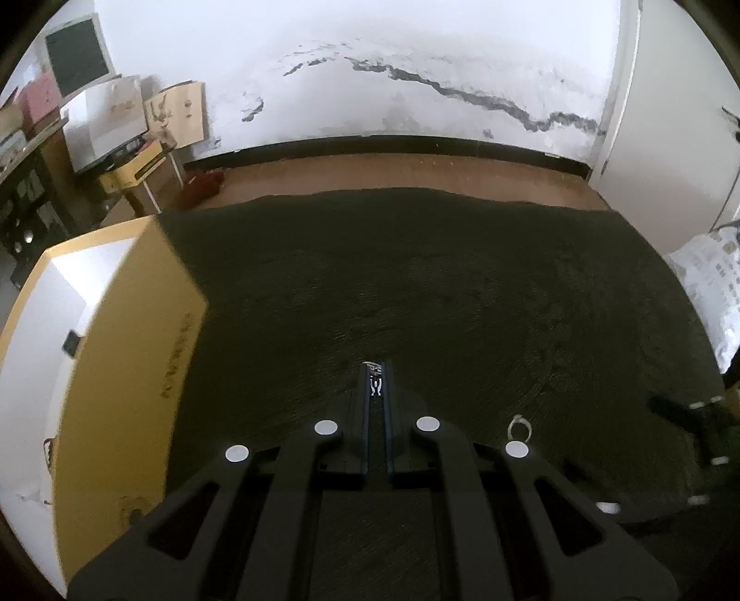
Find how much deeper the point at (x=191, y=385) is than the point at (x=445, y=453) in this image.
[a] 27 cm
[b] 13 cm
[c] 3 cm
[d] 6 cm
[b]
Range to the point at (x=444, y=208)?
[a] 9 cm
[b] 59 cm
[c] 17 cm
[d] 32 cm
[d]
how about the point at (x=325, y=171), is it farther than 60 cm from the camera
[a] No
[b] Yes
[b]
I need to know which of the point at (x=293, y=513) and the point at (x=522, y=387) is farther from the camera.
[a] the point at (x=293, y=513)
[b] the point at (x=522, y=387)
[b]
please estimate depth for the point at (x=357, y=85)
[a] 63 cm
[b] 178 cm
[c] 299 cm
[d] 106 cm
[d]
